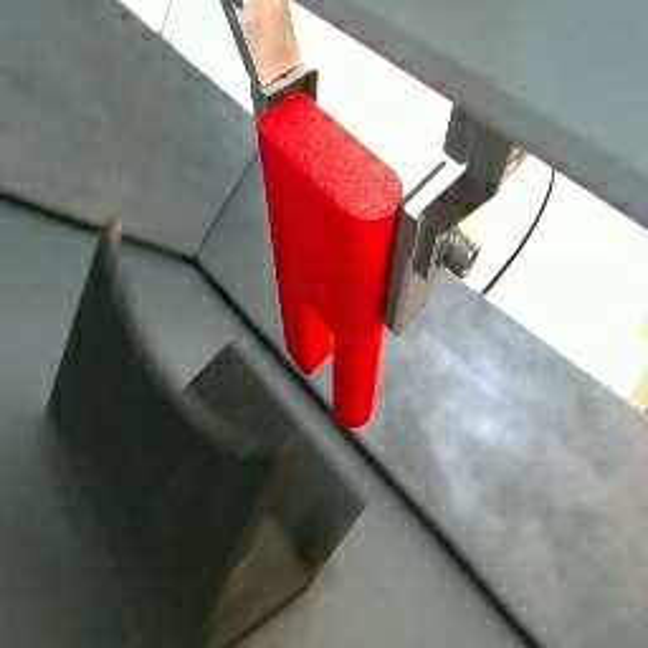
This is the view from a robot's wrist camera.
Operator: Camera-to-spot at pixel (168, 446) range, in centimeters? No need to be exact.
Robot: approx. 14 centimetres
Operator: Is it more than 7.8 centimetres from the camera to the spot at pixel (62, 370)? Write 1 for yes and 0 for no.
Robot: 1
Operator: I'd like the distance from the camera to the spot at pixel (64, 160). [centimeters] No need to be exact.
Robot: approx. 36 centimetres
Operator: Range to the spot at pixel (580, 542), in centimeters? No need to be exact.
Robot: approx. 29 centimetres
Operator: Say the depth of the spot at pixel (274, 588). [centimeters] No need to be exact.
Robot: approx. 17 centimetres
